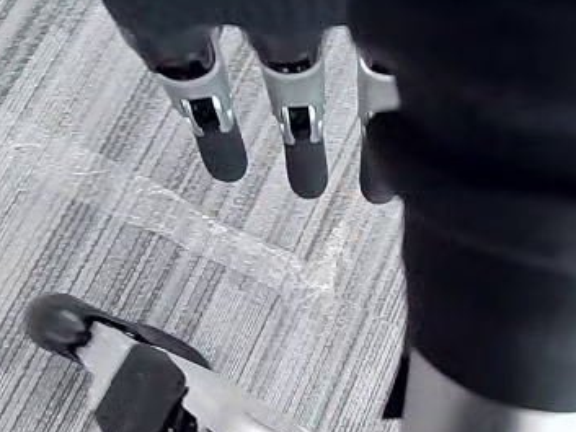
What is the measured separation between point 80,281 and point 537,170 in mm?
556

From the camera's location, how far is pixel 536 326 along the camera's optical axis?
0.078 meters

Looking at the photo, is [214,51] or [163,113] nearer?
[214,51]

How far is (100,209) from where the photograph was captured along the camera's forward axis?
572 millimetres

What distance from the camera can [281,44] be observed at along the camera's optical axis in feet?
0.392

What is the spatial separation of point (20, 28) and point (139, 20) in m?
0.590

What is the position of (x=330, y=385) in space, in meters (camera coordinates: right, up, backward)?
(0.053, -0.215, -0.602)

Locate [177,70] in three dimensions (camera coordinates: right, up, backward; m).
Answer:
(-0.026, 0.035, -0.133)

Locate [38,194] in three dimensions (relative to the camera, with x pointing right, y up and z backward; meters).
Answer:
(-0.254, 0.018, -0.563)

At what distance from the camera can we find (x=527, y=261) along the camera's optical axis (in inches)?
2.87

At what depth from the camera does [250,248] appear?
602 mm

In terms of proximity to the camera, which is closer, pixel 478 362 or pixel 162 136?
pixel 478 362

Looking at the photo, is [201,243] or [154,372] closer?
[154,372]

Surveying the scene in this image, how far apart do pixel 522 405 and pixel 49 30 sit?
2.042 ft

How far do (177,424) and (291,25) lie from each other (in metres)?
0.311

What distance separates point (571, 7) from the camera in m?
0.060

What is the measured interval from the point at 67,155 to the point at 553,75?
1.895ft

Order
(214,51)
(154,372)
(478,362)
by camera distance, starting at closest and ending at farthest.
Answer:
(478,362)
(214,51)
(154,372)

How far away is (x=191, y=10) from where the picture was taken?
74 mm

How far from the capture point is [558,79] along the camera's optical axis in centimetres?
6.1

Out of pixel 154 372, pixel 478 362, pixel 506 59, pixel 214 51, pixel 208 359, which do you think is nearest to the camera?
pixel 506 59

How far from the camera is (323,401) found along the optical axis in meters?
0.597

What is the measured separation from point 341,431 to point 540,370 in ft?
1.842
